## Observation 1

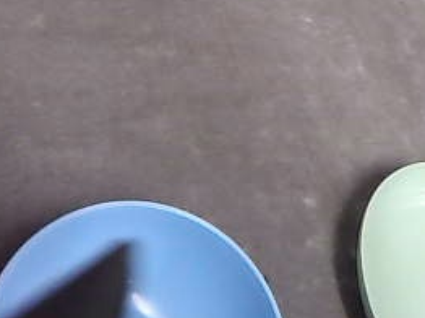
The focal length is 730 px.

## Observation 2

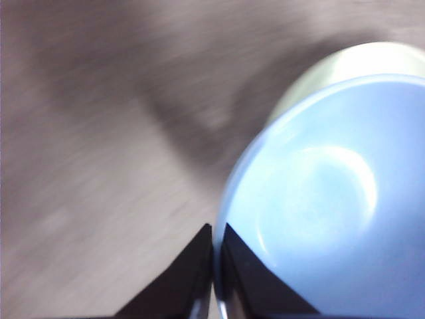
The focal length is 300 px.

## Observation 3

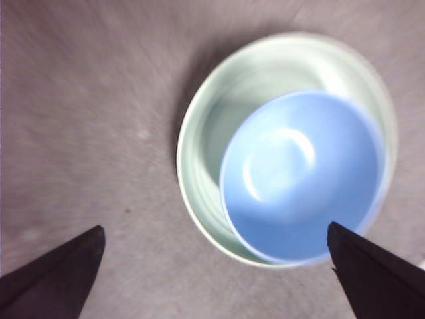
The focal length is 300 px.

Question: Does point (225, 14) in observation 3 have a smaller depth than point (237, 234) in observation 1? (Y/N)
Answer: Y

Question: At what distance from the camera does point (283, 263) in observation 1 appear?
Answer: approximately 44.7 centimetres

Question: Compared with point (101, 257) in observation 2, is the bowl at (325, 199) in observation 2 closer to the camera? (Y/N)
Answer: Y

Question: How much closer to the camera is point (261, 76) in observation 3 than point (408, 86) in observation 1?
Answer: 33.3 centimetres

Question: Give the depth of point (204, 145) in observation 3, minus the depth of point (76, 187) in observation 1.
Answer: -15.6 centimetres

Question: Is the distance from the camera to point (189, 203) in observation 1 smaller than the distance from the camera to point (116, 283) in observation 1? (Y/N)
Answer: N

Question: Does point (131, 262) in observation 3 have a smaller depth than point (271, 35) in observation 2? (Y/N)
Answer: N

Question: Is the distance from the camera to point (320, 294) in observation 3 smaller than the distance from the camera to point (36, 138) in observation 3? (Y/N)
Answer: N

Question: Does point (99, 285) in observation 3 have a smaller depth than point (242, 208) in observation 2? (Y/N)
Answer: N

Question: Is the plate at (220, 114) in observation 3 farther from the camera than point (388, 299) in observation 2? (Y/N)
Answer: Y

